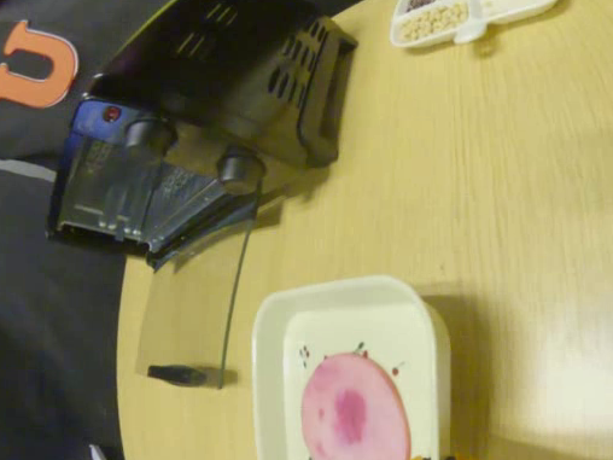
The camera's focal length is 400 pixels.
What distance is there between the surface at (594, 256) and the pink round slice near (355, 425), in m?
0.150 m
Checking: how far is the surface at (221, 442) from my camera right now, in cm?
33.9 cm
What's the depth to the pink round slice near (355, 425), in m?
0.171 m
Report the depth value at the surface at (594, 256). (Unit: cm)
13.6 cm
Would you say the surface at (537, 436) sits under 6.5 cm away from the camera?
no
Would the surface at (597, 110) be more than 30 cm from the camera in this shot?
no
